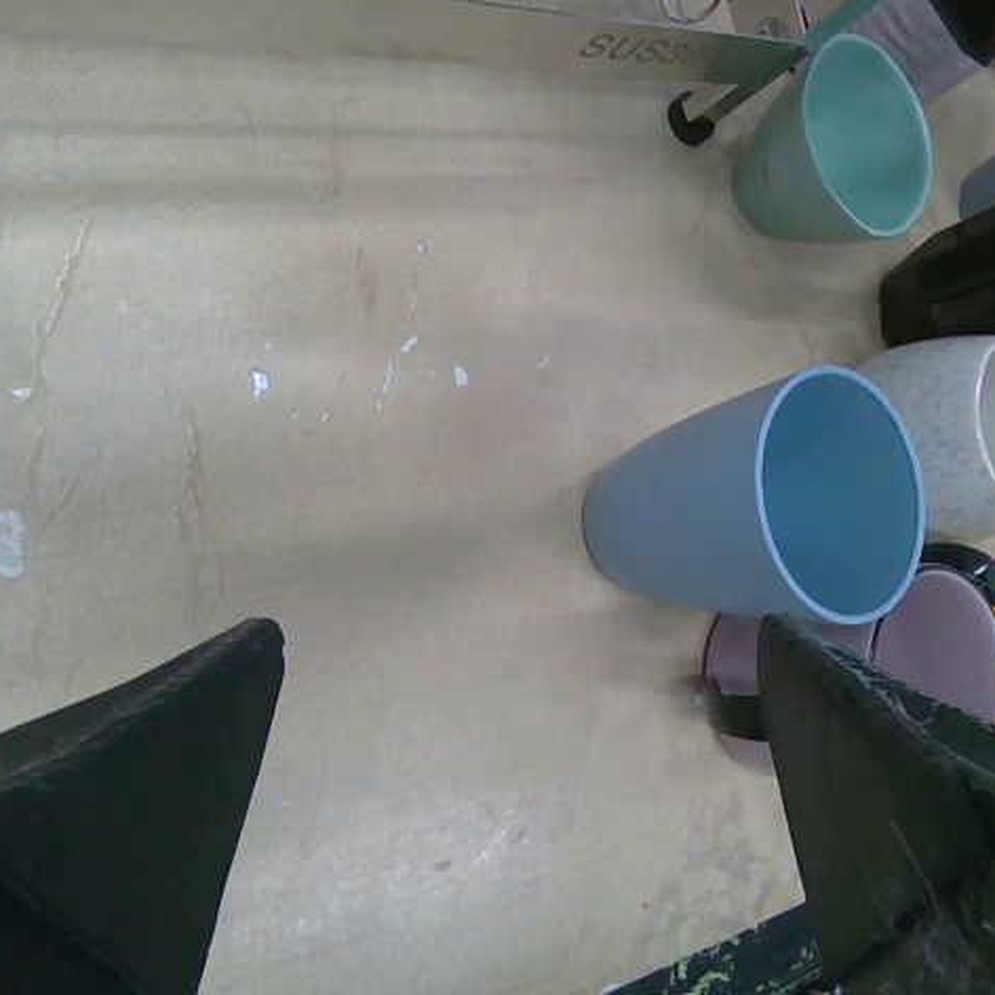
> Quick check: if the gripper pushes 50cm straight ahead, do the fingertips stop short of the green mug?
no
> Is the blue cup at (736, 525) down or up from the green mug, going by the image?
down
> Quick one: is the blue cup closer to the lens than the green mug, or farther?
closer
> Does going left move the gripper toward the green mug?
no
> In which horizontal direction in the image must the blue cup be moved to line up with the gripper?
left
